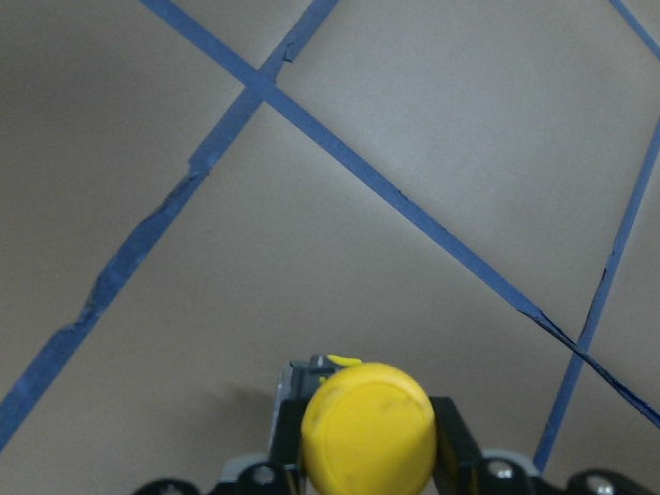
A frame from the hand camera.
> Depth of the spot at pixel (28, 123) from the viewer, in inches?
7.4 inches
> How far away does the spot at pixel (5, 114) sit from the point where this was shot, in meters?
0.185 meters
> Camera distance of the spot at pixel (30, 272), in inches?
7.2 inches
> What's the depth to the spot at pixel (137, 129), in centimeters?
20.5 centimeters
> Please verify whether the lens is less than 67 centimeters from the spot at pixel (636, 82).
yes
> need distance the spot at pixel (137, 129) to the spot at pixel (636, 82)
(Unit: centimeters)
33.7 centimeters
